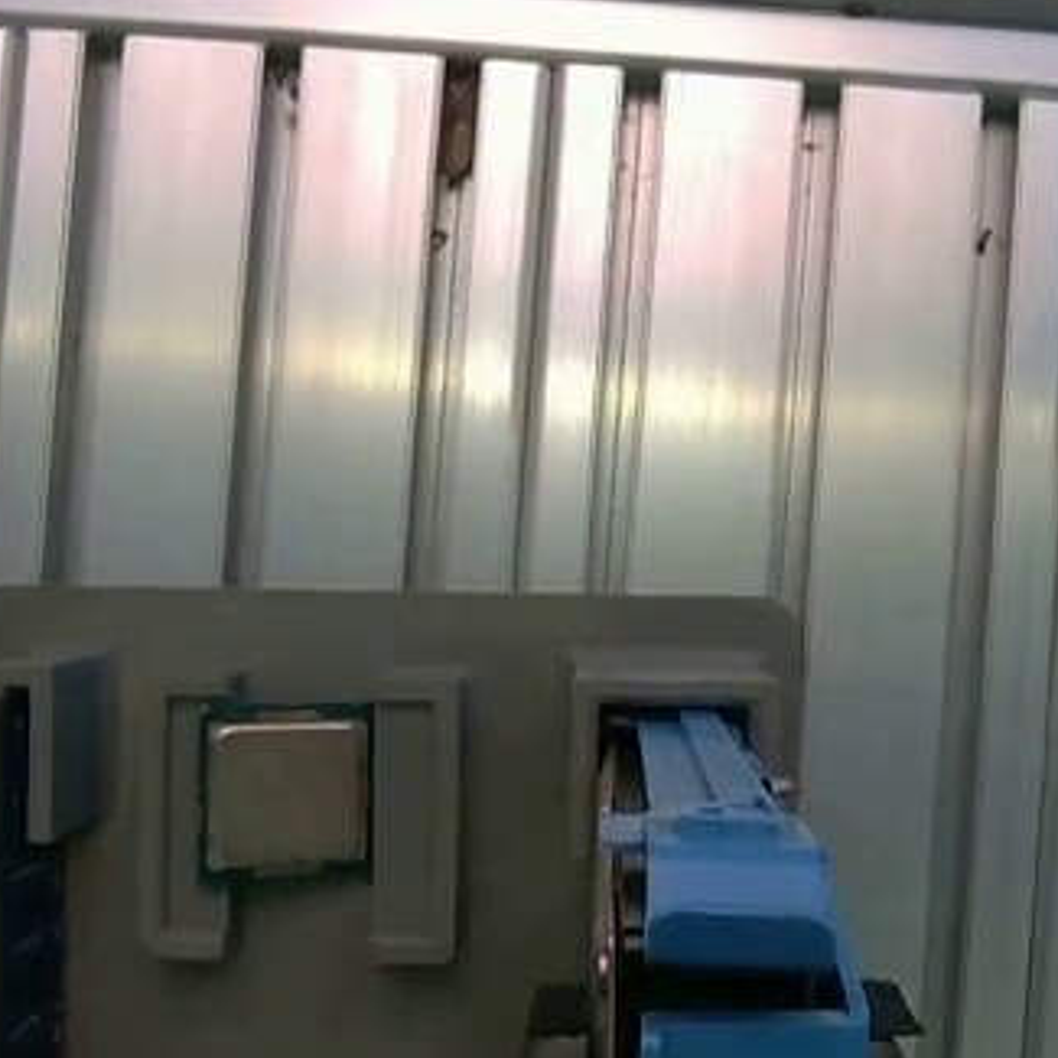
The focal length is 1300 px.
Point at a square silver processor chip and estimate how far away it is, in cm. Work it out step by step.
Location: (284, 773)
Edge pixels: (206, 795), (366, 795)
Size in pixels = 366 - 206 = 160 px
Actual size ≈ 3.2 cm
Depth = focal length × actual size / size in pixels = 1300 × 3.2 / 160 = 26.0 cm
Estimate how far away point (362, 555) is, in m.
0.28
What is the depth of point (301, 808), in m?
0.27
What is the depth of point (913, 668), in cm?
28.3
